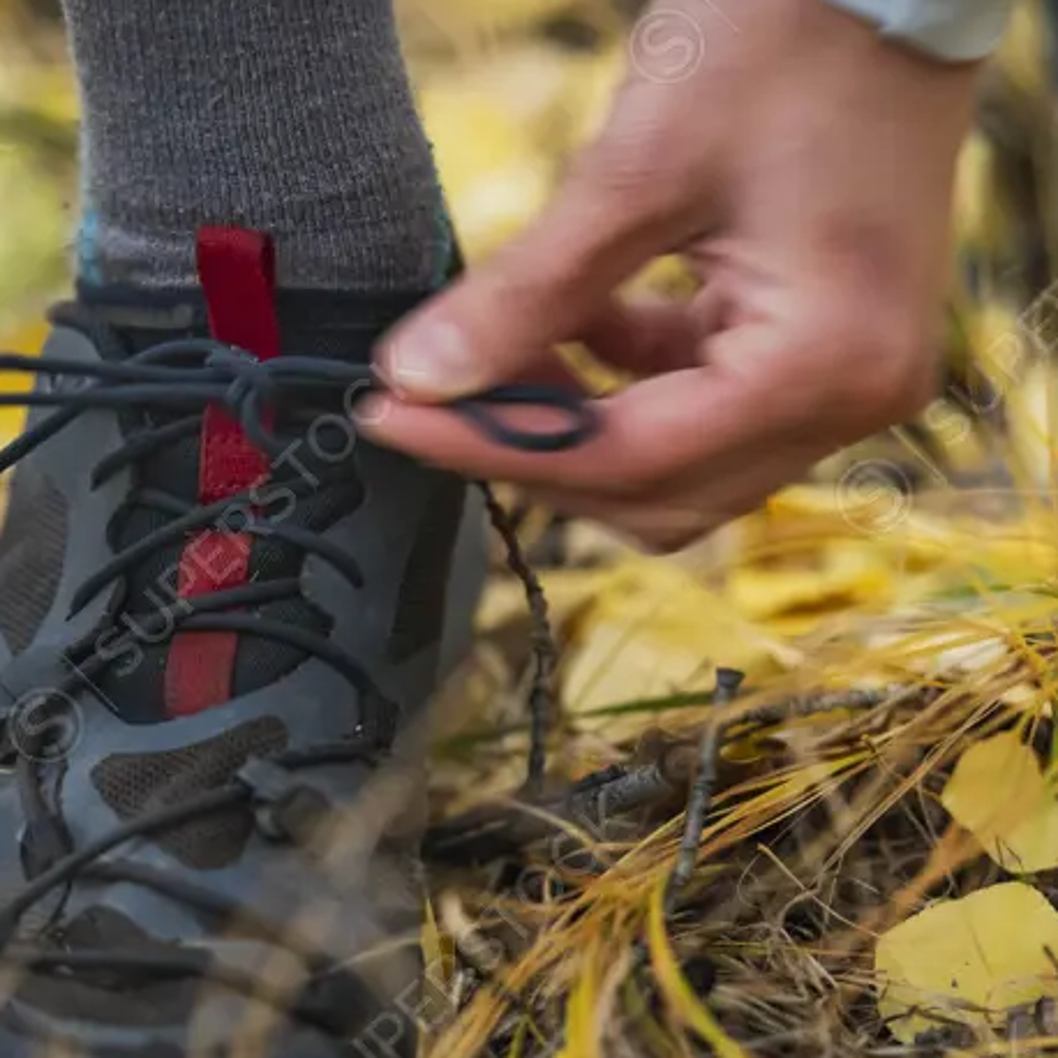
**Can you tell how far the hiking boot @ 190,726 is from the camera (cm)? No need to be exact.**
60 centimetres or so.

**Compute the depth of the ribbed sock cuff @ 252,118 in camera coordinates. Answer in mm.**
I'd estimate 619 millimetres.

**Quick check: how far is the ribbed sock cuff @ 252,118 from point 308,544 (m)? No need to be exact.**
Close to 0.09 metres.

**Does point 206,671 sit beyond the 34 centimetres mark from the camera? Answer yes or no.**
yes

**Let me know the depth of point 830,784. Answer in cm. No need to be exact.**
Its depth is about 63 centimetres.

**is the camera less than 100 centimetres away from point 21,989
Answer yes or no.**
yes

